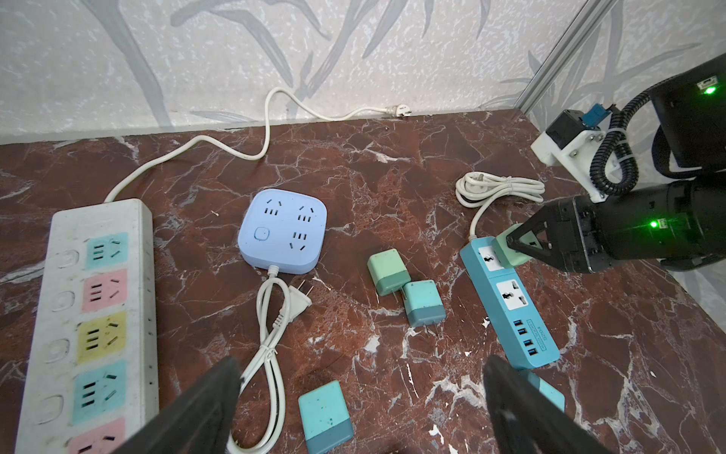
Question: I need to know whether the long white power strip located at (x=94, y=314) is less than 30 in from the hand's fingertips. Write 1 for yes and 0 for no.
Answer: 1

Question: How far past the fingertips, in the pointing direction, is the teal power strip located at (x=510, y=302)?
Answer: About 7.4 in

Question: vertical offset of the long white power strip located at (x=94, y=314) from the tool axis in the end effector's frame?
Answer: Down 3.4 in

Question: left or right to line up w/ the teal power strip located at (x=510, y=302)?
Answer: Right

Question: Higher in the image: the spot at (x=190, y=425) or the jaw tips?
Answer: The jaw tips

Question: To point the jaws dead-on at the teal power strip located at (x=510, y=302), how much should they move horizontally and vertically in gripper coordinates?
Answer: Right 7.6 in / down 5.5 in

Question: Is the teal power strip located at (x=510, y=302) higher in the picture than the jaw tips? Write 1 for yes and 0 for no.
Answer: 1

